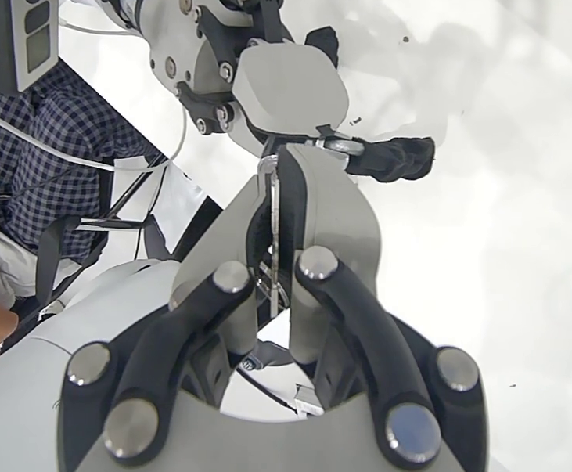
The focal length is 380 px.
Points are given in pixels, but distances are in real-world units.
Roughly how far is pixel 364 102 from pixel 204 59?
192 mm

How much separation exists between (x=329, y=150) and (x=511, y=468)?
1.738ft

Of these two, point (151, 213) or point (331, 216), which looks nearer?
point (331, 216)

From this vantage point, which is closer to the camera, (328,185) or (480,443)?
(480,443)

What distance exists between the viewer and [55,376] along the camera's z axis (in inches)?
15.39

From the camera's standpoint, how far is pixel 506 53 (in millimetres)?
258

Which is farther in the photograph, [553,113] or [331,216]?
[553,113]

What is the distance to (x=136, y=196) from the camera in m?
0.956

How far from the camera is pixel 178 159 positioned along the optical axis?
18.71 inches

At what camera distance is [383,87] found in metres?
0.314

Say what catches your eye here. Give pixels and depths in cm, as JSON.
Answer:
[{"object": "silver key", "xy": [275, 225], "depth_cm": 11.6}]

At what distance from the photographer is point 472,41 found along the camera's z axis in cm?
26.3

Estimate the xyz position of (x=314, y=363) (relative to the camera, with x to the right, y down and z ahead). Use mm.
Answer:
(6, 31, 97)

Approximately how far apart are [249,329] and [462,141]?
0.289m

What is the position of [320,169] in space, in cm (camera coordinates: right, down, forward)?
(0.9, -1.9, 10.7)

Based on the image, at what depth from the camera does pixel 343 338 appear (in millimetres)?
78

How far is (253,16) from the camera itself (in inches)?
6.15

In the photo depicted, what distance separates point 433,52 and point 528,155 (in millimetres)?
114
